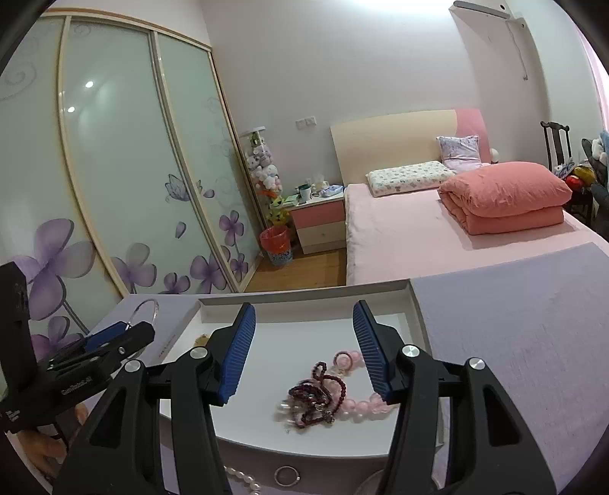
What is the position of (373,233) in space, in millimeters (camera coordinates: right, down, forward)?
(347, -68, 1149)

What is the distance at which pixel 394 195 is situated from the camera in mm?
1525

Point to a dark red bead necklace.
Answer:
[315,399]

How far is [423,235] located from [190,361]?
111.5 cm

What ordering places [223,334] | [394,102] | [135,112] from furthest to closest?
[394,102] → [135,112] → [223,334]

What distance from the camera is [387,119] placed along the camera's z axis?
1.687 metres

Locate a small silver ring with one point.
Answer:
(287, 475)

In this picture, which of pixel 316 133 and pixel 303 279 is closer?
pixel 303 279

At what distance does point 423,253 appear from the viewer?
88.6 centimetres

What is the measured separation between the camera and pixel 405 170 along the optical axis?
5.429ft

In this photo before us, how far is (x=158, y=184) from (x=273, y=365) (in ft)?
4.260

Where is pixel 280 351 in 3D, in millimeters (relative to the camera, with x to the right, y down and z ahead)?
(-29, 125, 265)

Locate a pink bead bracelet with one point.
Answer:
(362, 405)

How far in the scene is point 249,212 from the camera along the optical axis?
2.147 meters

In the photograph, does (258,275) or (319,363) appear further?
(258,275)

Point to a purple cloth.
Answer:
(513, 342)

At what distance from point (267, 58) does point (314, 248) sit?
184.7cm

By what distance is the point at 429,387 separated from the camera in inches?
2.20

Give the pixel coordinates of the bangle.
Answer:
(146,308)

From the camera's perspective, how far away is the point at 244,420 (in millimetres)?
183

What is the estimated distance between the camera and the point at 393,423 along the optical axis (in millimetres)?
148

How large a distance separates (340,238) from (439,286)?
5.466 ft
